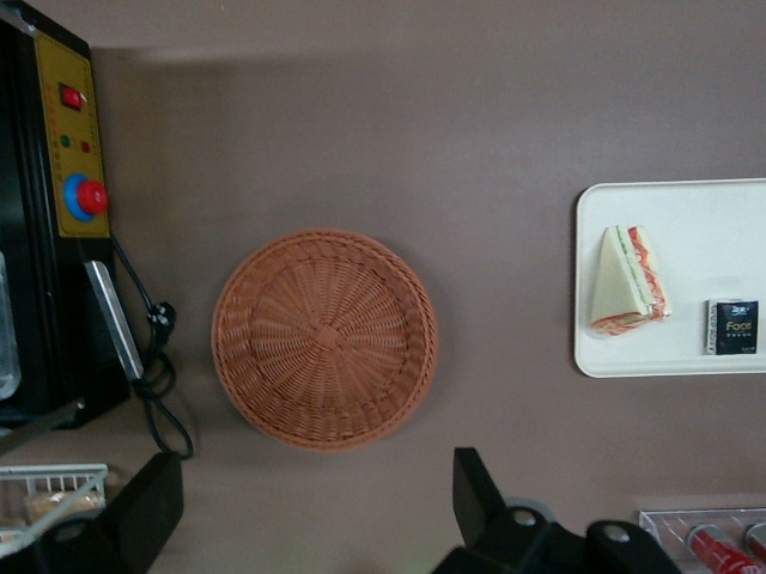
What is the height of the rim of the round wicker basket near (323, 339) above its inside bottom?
4.6cm.
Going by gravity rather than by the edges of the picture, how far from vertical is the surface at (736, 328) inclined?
84°.
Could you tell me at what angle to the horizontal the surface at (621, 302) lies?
73°.
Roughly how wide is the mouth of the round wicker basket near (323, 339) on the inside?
27.7cm.
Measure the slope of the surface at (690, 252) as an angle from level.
1°.
